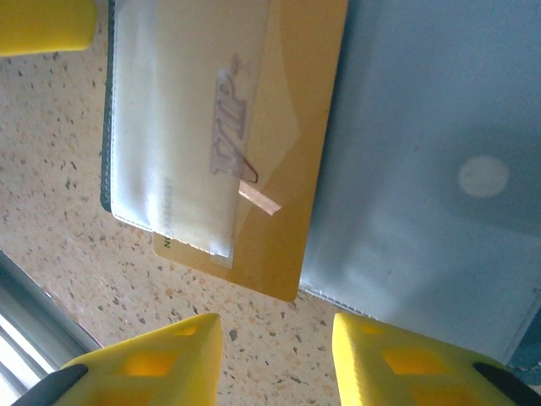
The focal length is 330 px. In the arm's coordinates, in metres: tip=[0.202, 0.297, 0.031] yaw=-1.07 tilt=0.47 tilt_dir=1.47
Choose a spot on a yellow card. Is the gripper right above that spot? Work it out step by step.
Yellow card: pixel (287, 169)
Spot straight below the gripper: (301, 295)
Error right in the picture ~ 0.000 m
Error up in the picture ~ 0.044 m
Picture right, in the arm's axes = (cos(yaw), sin(yaw)) = (cos(-1.07), sin(-1.07)) = (0.480, -0.877)
Picture up, in the arm's axes = (-sin(yaw), cos(yaw)) = (0.877, 0.480)
Move = error right * picture right + error up * picture up = 0.000 * (0.480, -0.877) + 0.044 * (0.877, 0.480) = (0.039, 0.021) m
Goal = tip + move = (0.202, 0.297) + (0.039, 0.021) = (0.241, 0.318) m
Length of the move = sqrt(0.039**2 + 0.021**2) = 0.044 m
Lined up (within 0.02 m)? 0.044 >= 0.02, so no
